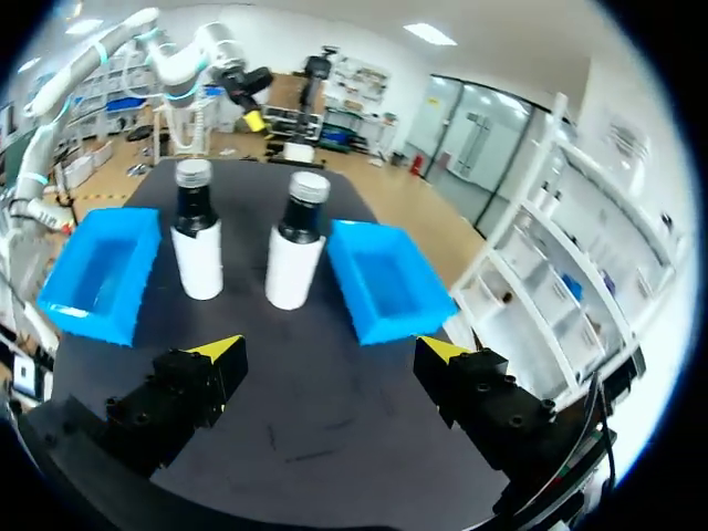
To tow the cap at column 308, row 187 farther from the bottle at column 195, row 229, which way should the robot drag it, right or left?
right
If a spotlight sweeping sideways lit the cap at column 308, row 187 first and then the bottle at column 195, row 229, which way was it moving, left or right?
left
